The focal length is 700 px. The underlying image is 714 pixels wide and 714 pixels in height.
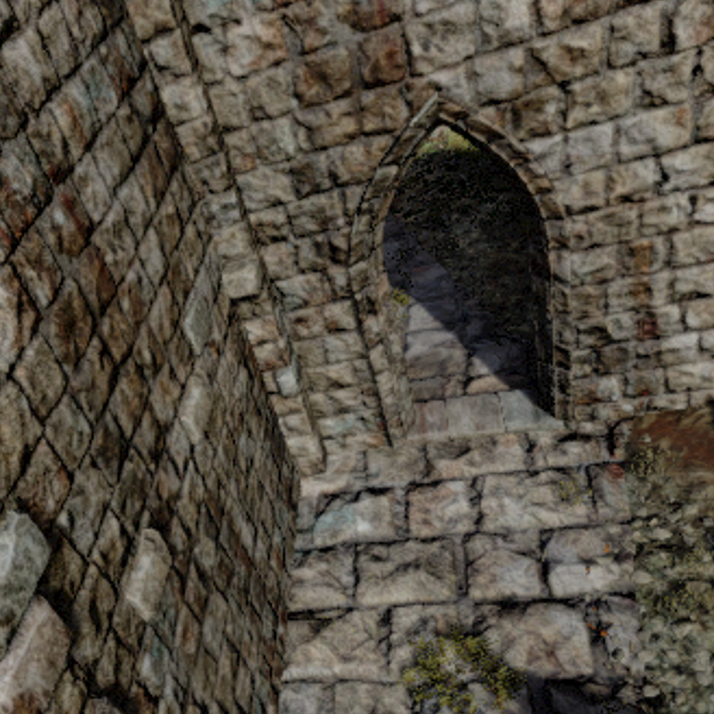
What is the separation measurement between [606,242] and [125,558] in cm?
549

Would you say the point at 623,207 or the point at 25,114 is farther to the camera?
the point at 623,207

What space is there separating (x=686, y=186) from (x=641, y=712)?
466 cm

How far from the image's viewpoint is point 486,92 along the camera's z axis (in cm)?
649

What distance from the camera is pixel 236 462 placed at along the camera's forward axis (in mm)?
6927

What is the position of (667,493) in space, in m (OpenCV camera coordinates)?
(3.16, 1.48, 7.91)

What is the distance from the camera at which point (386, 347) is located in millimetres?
8243

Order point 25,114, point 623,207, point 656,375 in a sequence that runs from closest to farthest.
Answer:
point 25,114, point 623,207, point 656,375

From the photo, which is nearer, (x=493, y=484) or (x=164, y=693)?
(x=164, y=693)

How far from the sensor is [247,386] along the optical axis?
7.53 m

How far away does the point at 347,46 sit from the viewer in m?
6.27

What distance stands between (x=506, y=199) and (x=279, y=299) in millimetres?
7016

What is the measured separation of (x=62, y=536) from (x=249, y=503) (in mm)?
3314

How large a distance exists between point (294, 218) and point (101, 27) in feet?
8.43

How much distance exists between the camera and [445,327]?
11097mm

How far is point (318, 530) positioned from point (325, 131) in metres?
4.54

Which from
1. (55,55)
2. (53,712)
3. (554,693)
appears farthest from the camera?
(554,693)

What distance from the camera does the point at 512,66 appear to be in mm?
6360

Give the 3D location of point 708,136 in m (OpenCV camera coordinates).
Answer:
(2.88, -1.81, 6.77)

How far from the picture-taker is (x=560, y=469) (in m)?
8.47

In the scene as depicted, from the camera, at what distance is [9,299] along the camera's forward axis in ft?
12.2

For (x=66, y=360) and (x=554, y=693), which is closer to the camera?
(x=66, y=360)

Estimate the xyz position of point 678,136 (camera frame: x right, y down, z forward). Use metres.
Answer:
(2.64, -1.83, 6.76)
